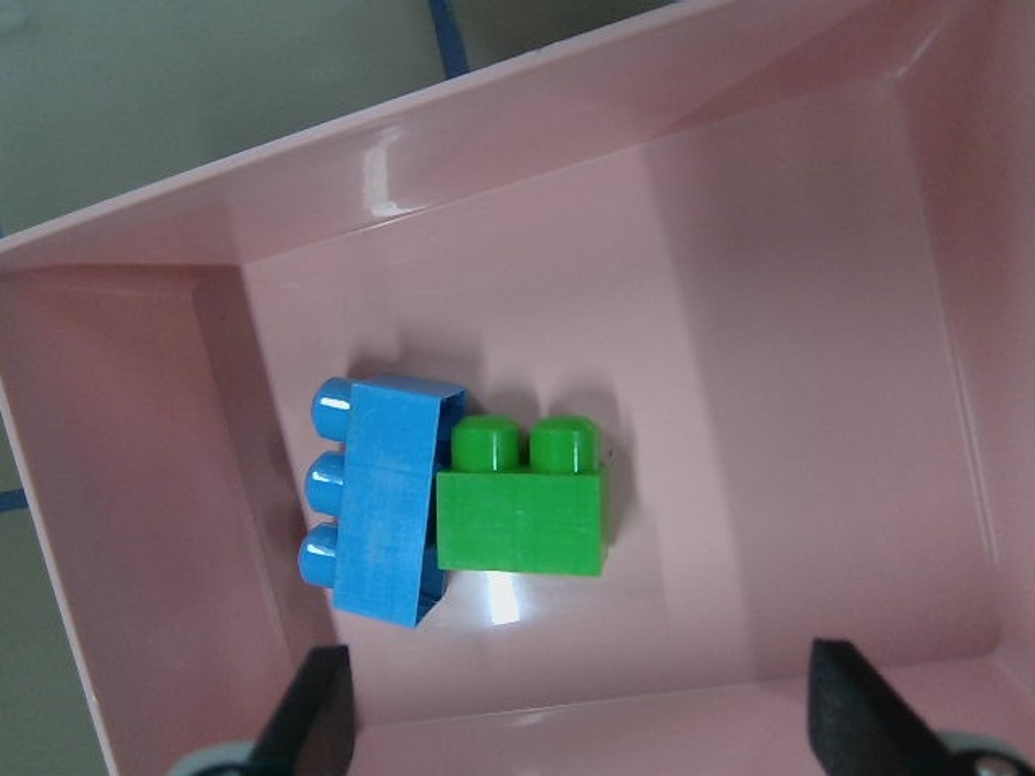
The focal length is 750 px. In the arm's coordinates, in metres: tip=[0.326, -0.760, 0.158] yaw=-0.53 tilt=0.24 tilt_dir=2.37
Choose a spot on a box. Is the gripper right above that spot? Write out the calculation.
Box: at (720, 230)
Spot straight below the gripper: (638, 507)
Error right in the picture ~ 0.033 m
Error up in the picture ~ 0.110 m
Picture right, in the arm's axes = (cos(yaw), sin(yaw)) = (cos(-0.53), sin(-0.53)) = (0.863, -0.506)
Picture up, in the arm's axes = (-sin(yaw), cos(yaw)) = (0.506, 0.863)
Move = error right * picture right + error up * picture up = 0.033 * (0.863, -0.506) + 0.110 * (0.506, 0.863) = (0.084, 0.078) m
Goal = tip + move = (0.326, -0.760) + (0.084, 0.078) = (0.410, -0.682) m
Length of the move = sqrt(0.084**2 + 0.078**2) = 0.115 m
Lined up (within 0.02 m)? 0.115 >= 0.02, so no
